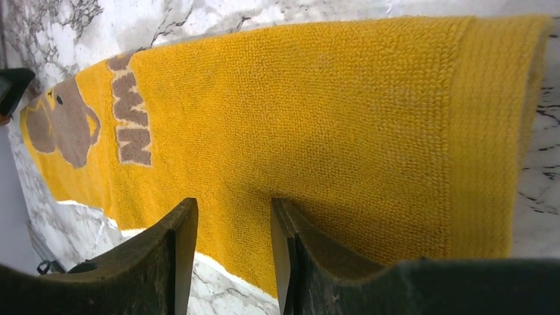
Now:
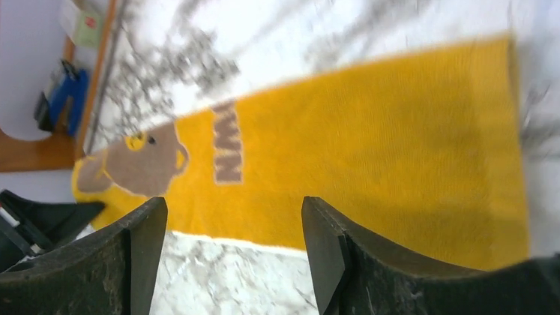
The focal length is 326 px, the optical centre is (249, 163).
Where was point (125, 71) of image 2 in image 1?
[13, 10]
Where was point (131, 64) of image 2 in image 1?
[15, 1]
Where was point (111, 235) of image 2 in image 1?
on the gripper
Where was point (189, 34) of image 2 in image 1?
out of view
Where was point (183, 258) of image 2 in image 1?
[99, 220]
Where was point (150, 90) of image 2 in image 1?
[37, 34]
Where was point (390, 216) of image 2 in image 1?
[240, 195]
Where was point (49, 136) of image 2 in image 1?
out of view
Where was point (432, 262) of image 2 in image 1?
on the gripper
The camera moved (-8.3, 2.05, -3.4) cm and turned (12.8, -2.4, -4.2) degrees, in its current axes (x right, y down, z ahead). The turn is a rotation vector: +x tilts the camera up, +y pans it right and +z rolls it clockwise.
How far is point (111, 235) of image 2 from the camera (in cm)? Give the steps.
In image 1: it moves with the camera, so can't triangulate
Depth by eye: about 9.7 cm
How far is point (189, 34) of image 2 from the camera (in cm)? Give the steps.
In image 1: out of view, so can't triangulate
Depth by eye: about 35.5 cm
